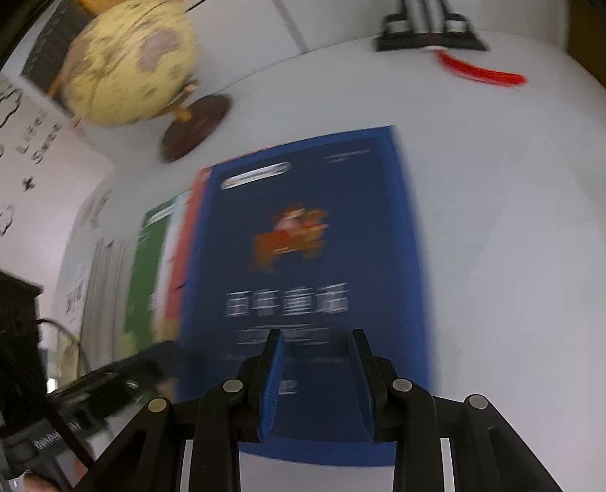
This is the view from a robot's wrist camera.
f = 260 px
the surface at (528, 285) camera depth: 4.0 in
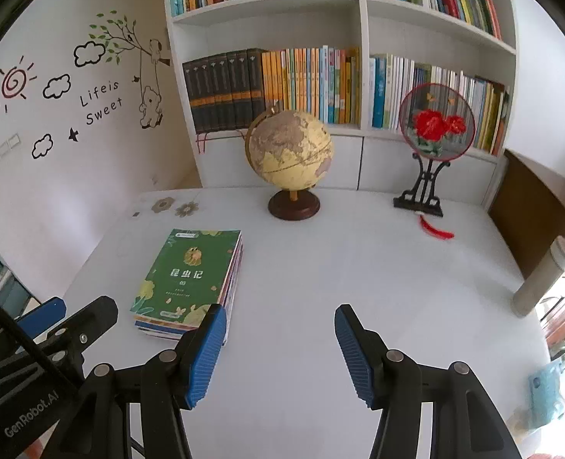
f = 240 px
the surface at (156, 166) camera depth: 78.2 in
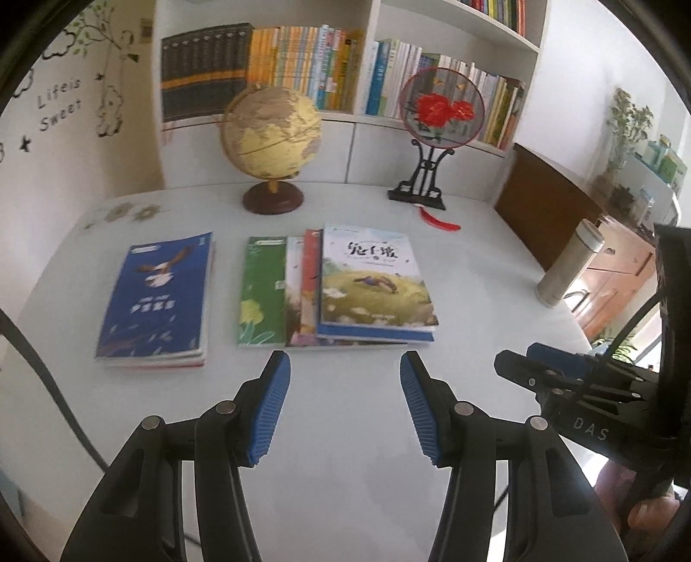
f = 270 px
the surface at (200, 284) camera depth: 12.9 in
